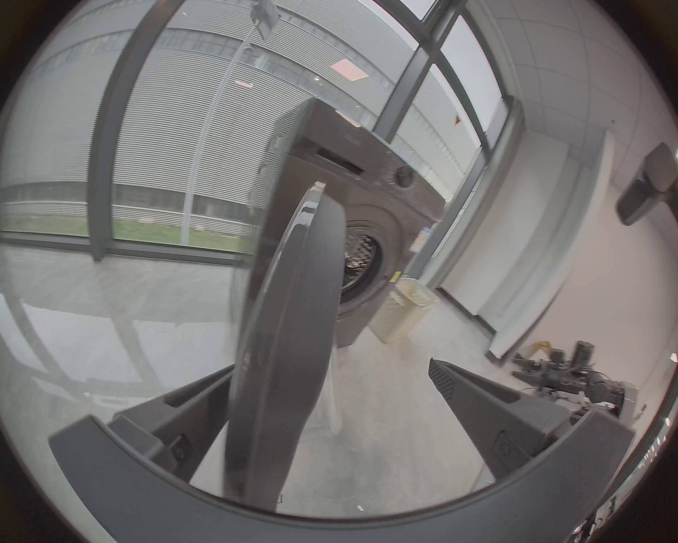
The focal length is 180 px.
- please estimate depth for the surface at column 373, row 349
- About 100.8 centimeters
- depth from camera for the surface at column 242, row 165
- About 84.1 centimeters
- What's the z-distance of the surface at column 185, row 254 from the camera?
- About 88.0 centimeters
